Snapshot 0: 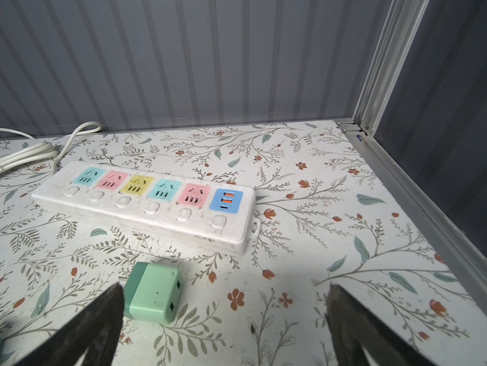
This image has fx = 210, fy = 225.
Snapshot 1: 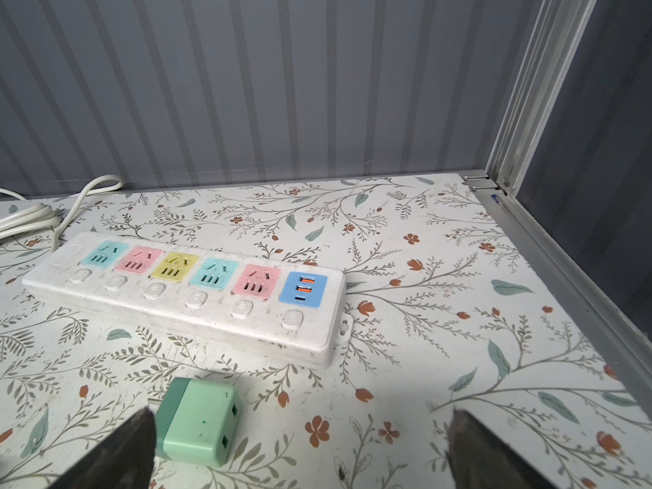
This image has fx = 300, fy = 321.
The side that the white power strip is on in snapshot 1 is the left.
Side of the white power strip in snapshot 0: left.
